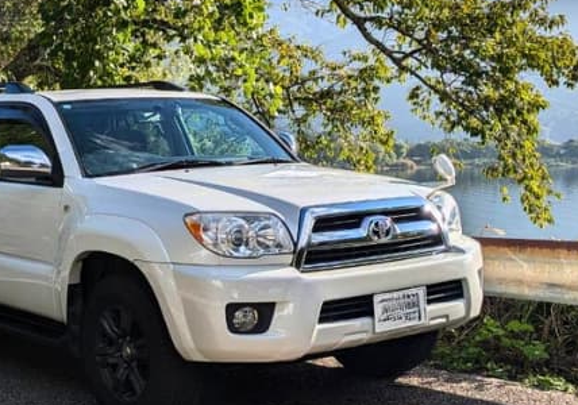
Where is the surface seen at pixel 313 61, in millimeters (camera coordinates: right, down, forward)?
(398, -2383, 16821)

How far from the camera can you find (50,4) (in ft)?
34.7

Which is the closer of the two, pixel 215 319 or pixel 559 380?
pixel 215 319

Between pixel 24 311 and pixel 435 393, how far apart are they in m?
2.58

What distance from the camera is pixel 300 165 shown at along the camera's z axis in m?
6.34

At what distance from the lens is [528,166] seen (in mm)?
15861

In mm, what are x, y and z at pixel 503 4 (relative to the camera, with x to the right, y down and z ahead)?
(3203, -3006, 15580)

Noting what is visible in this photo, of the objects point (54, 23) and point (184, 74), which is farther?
point (184, 74)

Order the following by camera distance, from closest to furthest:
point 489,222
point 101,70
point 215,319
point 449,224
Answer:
point 215,319, point 449,224, point 489,222, point 101,70

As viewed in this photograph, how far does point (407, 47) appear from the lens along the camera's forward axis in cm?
1578

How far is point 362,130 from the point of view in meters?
16.5

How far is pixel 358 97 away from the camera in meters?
16.4

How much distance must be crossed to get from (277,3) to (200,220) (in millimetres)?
9908

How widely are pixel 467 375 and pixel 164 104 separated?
2635 millimetres

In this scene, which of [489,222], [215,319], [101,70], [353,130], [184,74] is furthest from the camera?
[353,130]

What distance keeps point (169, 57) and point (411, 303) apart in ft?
28.6

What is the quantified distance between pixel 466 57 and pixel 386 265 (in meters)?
10.9

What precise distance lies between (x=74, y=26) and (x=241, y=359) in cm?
670

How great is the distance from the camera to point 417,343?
238 inches

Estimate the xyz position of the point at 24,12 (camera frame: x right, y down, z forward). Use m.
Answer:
(-4.24, -3.07, 15.41)

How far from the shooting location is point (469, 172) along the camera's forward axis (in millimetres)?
15505

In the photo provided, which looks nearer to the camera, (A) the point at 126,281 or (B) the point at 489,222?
(A) the point at 126,281

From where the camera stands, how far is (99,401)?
17.2 feet
